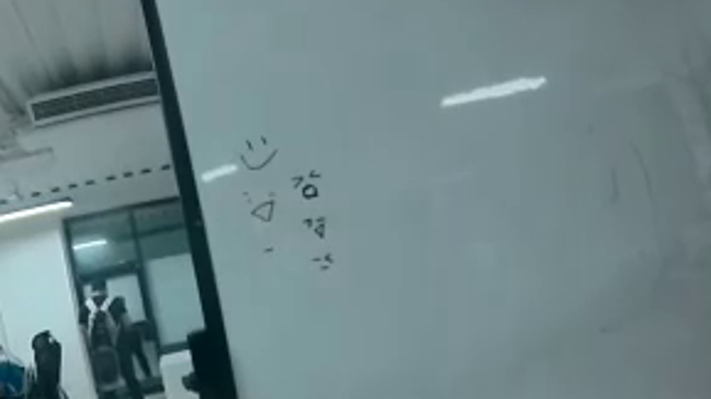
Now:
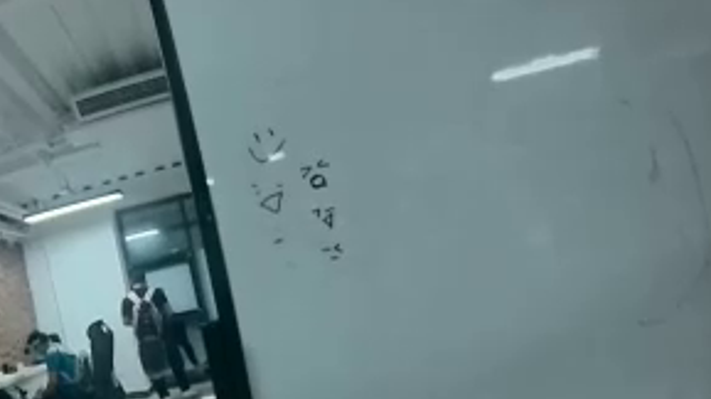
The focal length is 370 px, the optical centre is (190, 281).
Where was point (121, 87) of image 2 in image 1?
[78, 93]
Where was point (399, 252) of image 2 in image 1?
[384, 261]
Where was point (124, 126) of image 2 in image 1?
[78, 133]
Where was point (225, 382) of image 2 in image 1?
[211, 389]
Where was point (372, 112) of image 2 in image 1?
[360, 127]
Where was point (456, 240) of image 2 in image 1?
[436, 251]
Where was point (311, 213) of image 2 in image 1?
[302, 222]
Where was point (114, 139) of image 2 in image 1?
[67, 145]
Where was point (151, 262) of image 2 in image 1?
[99, 272]
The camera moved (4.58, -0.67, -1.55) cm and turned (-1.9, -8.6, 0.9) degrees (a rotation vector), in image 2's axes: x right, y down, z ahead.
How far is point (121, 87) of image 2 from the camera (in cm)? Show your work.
Same point in image 1: (78, 93)
Lens distortion: too large to triangulate
Estimated depth ≈ 233.1 cm
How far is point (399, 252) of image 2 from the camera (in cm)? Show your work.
Same point in image 1: (384, 261)
Lens distortion: too large to triangulate
Estimated depth ≈ 34.9 cm
